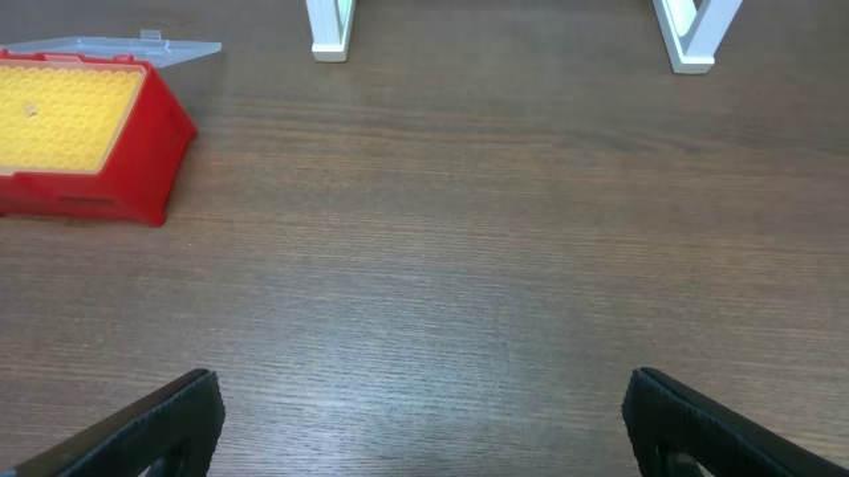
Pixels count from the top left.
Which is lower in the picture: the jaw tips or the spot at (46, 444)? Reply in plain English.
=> The spot at (46, 444) is lower in the picture.
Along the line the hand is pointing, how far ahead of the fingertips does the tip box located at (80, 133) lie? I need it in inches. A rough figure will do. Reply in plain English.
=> 7 inches forward.
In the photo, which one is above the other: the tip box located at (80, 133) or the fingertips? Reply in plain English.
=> In the photo, the tip box located at (80, 133) is above the fingertips.
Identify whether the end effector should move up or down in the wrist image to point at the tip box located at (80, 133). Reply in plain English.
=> The gripper should go up.
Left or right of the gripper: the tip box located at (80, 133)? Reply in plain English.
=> My answer: left.
